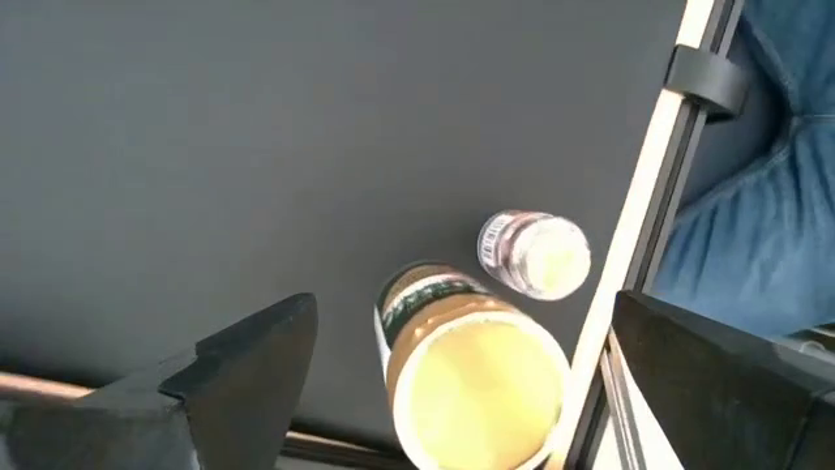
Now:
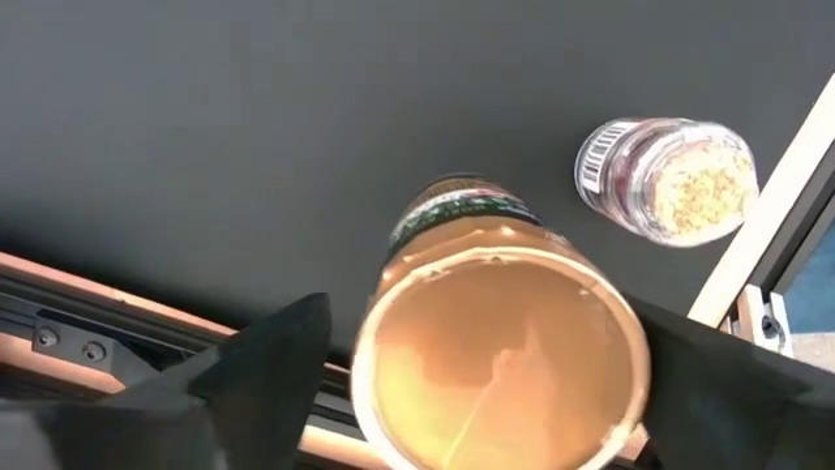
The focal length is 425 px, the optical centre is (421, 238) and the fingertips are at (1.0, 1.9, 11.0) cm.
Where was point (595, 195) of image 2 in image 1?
[492, 268]
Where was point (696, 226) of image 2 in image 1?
[556, 286]
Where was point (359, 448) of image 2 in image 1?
out of view
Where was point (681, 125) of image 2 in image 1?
[540, 219]
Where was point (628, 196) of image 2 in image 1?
[512, 268]
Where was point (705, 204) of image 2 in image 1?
[560, 272]
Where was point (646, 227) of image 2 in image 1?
[526, 289]
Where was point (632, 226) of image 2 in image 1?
[517, 288]
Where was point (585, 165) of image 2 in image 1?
[483, 247]
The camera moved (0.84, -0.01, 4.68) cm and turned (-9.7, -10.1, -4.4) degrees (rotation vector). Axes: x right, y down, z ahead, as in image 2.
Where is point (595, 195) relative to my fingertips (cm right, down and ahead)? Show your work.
In image 1: (492, 268)
Lens distortion: small
Corrected for the turn = (492, 268) rotated by (9.7, 10.1, 4.4) degrees = (573, 204)
Parallax in x = 573 - 595 = -22 px
Pixels from centre = 573 - 421 = 152 px
Depth = (focal length · move right - pixels from centre · move ahead) / parallax = (425 · 0.84 - 152 · 4.68) / (-22) = (357 - 711.36) / (-22) = -354.36 / (-22) = 16.1 cm
Right of the camera = (x - centre x) · depth / focal length = (595 - 421) · 16.1 / 425 = 6.6 cm
Down from the camera = (y - centre y) · depth / focal length = (195 - 238) · 16.1 / 425 = -1.6 cm
From the fingertips = (right, down, depth) - fingertips = (6.6, -1.6, 16.1) - (1.0, 1.9, 11.0) = (5.6, -3.5, 5.1) cm
Would closing now pinch that exact spot? no
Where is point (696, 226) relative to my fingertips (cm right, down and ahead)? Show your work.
In image 1: (556, 286)
Lens distortion: small
Corrected for the turn = (556, 286) rotated by (9.7, 10.1, 4.4) degrees = (641, 229)
Parallax in x = 641 - 696 = -55 px
Pixels from centre = 641 - 421 = 220 px
Depth = (focal length · move right - pixels from centre · move ahead) / parallax = (425 · 0.84 - 220 · 4.68) / (-55) = (357 - 1029.6) / (-55) = -672.6 / (-55) = 12.2 cm
Right of the camera = (x - centre x) · depth / focal length = (696 - 421) · 12.2 / 425 = 7.9 cm
Down from the camera = (y - centre y) · depth / focal length = (226 - 238) · 12.2 / 425 = -0.3 cm
From the fingertips = (right, down, depth) - fingertips = (7.9, -0.3, 12.2) - (1.0, 1.9, 11.0) = (6.9, -2.2, 1.2) cm
Would closing now pinch that exact spot? no
